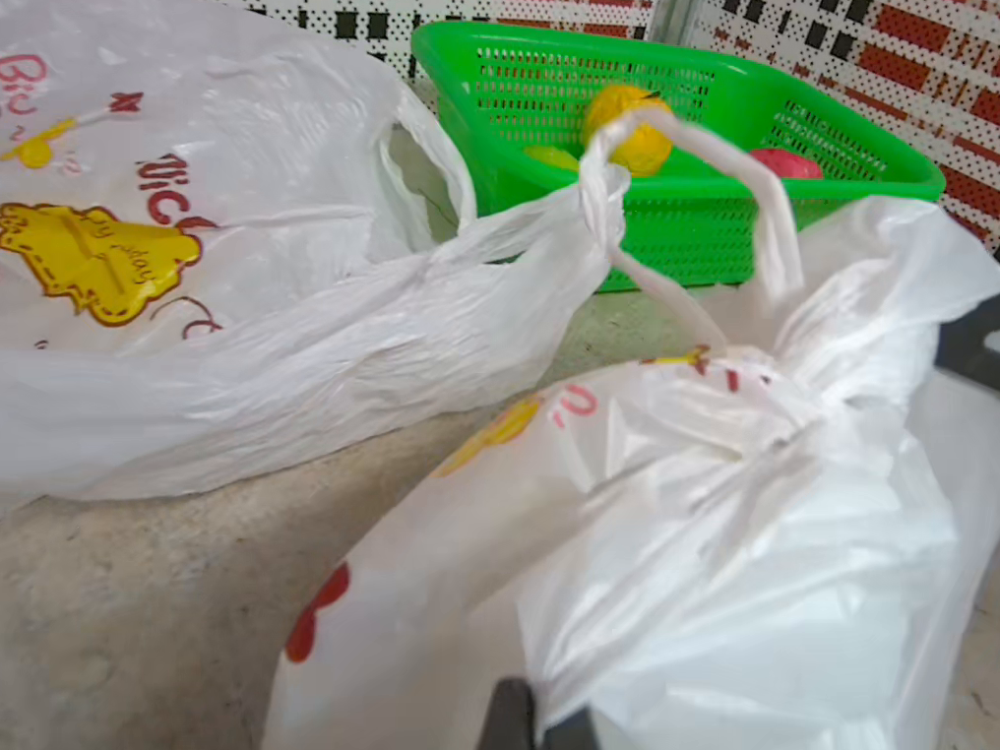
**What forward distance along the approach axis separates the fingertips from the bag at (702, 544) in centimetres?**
1.5

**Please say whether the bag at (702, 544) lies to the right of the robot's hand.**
yes

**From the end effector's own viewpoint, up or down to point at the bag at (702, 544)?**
up

